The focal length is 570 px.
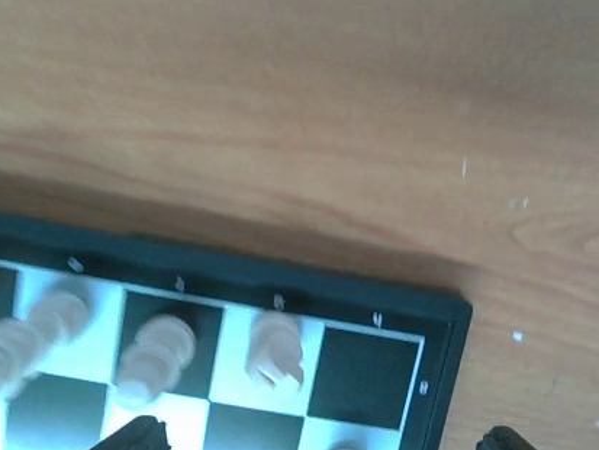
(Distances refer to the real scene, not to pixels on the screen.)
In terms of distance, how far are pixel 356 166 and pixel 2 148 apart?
11.5 cm

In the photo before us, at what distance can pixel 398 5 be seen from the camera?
0.607 ft

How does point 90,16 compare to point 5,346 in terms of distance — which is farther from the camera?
point 90,16

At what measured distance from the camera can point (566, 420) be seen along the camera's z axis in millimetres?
201

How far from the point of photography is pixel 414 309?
0.180 m

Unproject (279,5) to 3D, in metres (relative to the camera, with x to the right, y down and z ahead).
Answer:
(-0.006, -0.070, 0.185)

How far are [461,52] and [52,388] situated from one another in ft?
0.558

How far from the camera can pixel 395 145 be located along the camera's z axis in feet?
0.623

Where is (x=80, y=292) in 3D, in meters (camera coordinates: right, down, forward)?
(-0.067, 0.021, 0.176)

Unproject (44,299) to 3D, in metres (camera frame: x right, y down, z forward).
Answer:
(-0.076, 0.023, 0.172)

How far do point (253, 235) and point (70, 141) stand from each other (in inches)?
2.61

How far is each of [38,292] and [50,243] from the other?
16mm

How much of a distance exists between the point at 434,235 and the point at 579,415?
8.8cm

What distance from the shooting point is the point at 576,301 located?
19.6cm

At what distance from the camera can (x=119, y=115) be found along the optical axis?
7.38 inches

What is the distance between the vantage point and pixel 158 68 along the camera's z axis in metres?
0.186

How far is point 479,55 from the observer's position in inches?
7.37

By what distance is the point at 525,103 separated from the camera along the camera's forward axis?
0.620 feet

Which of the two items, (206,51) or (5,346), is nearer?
(5,346)

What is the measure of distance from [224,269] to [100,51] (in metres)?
0.080
